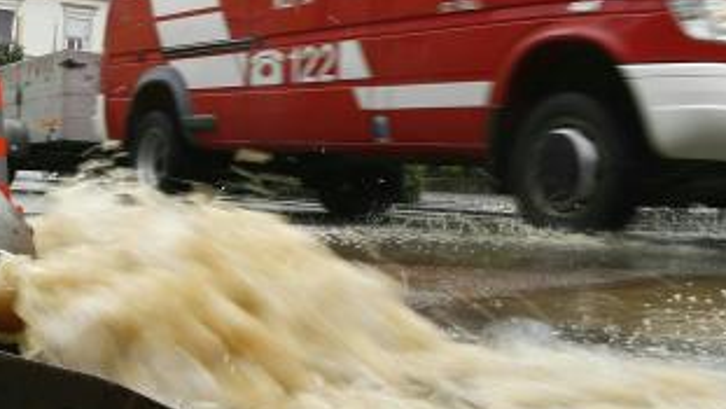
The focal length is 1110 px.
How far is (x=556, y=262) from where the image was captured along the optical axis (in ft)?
13.1

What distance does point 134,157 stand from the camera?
25.7ft

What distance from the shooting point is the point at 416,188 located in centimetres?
1271

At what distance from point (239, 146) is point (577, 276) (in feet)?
11.3

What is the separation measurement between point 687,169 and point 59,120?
355 inches

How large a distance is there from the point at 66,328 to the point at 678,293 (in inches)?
89.2

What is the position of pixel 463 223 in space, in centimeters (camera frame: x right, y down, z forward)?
(66, 12, 731)

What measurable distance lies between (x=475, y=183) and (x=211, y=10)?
23.1 feet

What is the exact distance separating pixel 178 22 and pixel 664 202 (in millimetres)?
3577

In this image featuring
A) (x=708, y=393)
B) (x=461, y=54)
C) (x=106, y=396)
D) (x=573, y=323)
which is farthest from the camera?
(x=461, y=54)

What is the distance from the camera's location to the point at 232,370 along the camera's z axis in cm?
159

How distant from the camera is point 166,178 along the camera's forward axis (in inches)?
291

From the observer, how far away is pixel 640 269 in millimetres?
3973

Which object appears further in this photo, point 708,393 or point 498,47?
point 498,47

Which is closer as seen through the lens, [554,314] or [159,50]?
[554,314]

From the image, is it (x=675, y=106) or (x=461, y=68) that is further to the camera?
(x=461, y=68)

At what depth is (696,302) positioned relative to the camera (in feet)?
10.6

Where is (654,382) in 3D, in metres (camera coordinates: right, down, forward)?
(0.49, 0.30, 1.88)

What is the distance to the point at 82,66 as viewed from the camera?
1232cm

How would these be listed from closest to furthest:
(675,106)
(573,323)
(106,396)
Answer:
(106,396) < (573,323) < (675,106)

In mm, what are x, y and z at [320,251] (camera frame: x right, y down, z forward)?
(-76, 85, 2026)

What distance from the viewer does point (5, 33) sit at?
48.0m

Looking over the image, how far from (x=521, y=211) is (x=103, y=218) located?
3.09 metres
